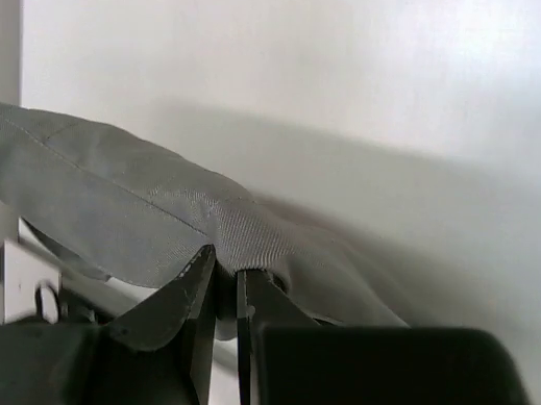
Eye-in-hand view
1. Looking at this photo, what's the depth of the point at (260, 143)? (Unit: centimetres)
Approximately 50.5 cm.
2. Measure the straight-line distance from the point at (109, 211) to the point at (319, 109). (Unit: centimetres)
Approximately 32.0 cm.
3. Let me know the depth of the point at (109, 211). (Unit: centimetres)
Approximately 19.3 cm.
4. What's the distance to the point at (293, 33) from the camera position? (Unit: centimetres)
Approximately 47.1 cm.
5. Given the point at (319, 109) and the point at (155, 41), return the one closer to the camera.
The point at (319, 109).
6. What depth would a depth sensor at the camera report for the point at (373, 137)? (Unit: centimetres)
Approximately 43.8 cm.
